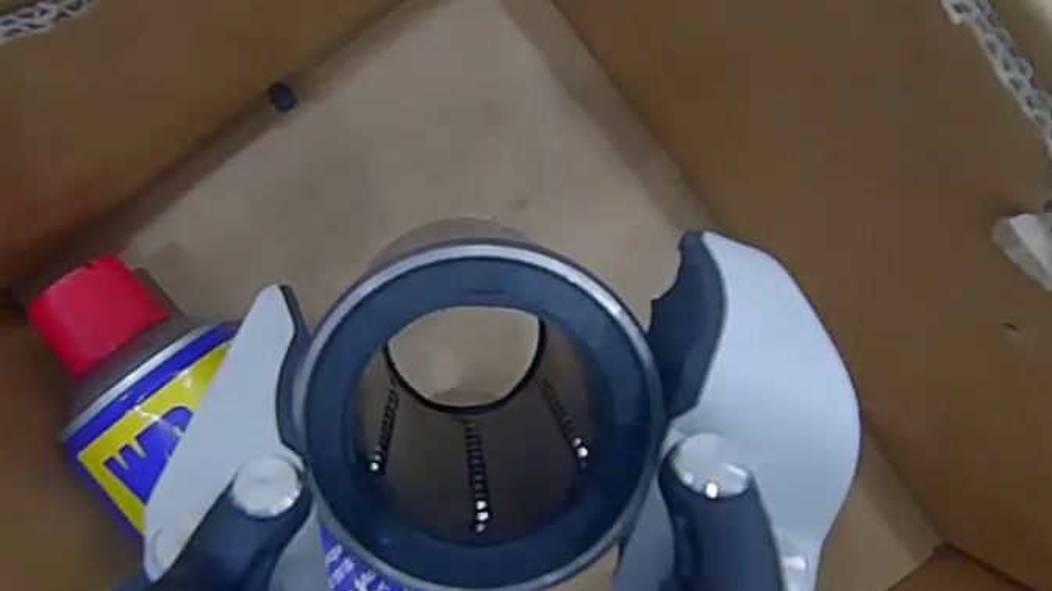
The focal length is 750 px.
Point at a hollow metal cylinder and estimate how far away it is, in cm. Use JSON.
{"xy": [475, 573], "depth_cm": 10.7}
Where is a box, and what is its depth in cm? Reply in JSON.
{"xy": [771, 50], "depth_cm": 17.6}
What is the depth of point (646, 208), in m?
0.272
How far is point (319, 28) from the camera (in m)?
0.230
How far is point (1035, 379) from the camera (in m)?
0.168
